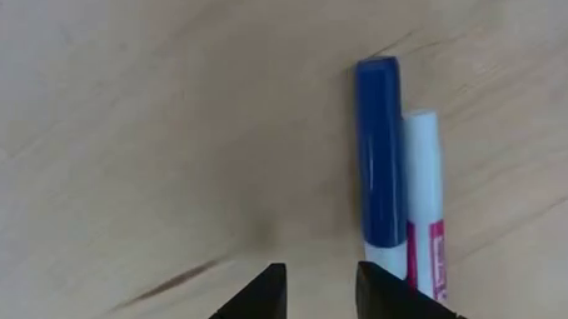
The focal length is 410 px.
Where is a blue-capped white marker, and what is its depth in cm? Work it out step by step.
Pixel: (383, 179)
Edge pixels: (359, 169), (404, 167)
Span in the image = sqrt((404 - 359)^2 + (169 - 167)^2) = 45 px
Actual span ≈ 1.1 cm
Distance from the camera = focal length * actual span / span in the image = 410 * 1.1 / 45 = 10.0 cm
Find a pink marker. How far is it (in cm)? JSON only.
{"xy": [422, 143], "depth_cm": 9.9}
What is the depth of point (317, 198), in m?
0.109
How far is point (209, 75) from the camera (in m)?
0.094
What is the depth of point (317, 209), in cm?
11.0
